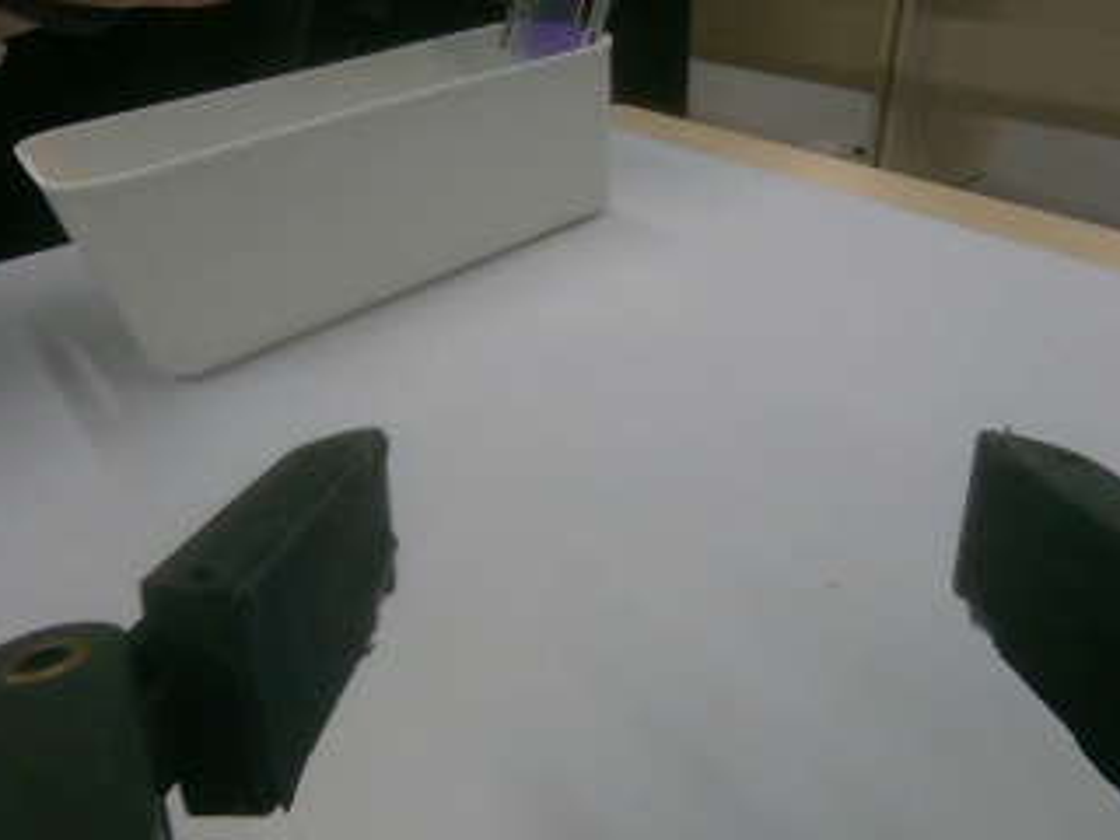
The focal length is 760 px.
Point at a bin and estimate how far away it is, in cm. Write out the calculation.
Location: (341, 194)
Endpoints: (89, 262), (605, 119)
Size in the image = √((605 - 89)² + (262 - 119)²) = 535 px
Actual size ≈ 25.0 cm
Depth = focal length · actual size / size in the image = 760 · 25.0 / 535 = 35.5 cm
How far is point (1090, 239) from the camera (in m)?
0.425
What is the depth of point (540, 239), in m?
0.420
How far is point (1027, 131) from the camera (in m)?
2.021
